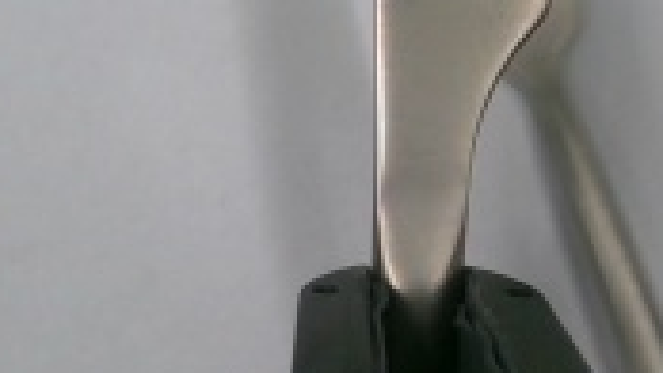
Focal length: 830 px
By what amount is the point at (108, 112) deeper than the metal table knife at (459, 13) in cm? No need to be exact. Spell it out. Six centimetres
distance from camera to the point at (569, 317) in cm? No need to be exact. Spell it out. Fourteen centimetres
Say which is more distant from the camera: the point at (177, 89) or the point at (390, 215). The point at (177, 89)
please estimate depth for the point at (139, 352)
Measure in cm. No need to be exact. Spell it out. Fourteen centimetres
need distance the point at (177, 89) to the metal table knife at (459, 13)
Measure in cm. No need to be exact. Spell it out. Seven centimetres
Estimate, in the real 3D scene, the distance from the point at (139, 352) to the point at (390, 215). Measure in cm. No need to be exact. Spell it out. Seven centimetres
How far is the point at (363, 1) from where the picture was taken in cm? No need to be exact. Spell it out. Sixteen centimetres
